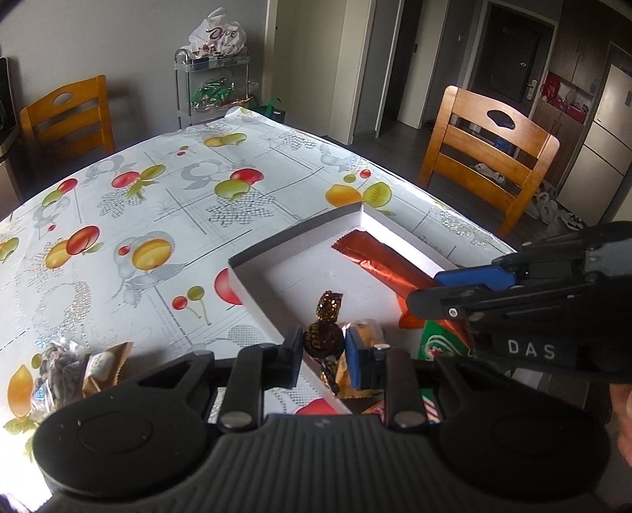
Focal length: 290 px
If I'm looking through this camera, how far away is the round twist-wrapped candy seen at (324, 336)? A rough figure will do.
15cm

I wonder if the surface at (249, 42) is further away from the camera than the fruit-print tablecloth seen at (166, 205). (yes/no)
yes

Camera-to-surface at (113, 280) range? A rough figure will do.
28cm

What distance is the surface at (131, 368) from the camera at? A rough figure will do.
22cm

